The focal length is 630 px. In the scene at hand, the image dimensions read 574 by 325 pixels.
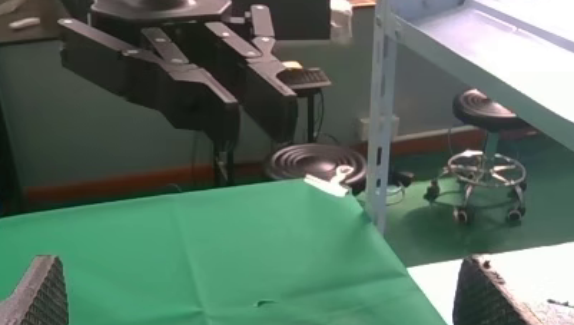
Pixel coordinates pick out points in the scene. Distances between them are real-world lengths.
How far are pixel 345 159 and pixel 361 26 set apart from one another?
1159 mm

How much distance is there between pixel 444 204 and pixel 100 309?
2.261m

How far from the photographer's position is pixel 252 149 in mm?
2825

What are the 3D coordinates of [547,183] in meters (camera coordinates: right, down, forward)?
(1.165, 0.107, 2.944)

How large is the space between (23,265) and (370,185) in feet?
1.579

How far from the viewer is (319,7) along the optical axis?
2583 mm

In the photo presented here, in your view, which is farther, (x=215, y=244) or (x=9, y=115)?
(x=9, y=115)

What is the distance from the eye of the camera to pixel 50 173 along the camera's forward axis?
2.660m

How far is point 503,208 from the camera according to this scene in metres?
2.735

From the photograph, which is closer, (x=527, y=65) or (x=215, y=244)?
(x=527, y=65)

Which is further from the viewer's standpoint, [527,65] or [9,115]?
[9,115]

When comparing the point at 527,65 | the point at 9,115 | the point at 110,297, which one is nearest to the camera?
the point at 527,65

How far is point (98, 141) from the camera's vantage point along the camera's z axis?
2661mm

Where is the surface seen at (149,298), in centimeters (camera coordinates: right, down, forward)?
(-16.3, 16.1, 71.5)

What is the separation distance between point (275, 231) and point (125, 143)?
1982mm

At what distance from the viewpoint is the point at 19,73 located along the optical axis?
244.8 centimetres

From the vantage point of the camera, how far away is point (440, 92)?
312.5 cm

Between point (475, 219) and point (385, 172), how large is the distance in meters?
1.909

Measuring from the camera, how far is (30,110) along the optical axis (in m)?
2.522

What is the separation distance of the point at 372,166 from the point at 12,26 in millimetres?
1918

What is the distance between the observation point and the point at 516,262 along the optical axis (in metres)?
0.989

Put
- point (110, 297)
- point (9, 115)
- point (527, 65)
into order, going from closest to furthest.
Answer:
point (527, 65) → point (110, 297) → point (9, 115)

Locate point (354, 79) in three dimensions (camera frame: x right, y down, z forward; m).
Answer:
(0.285, -0.356, 2.851)
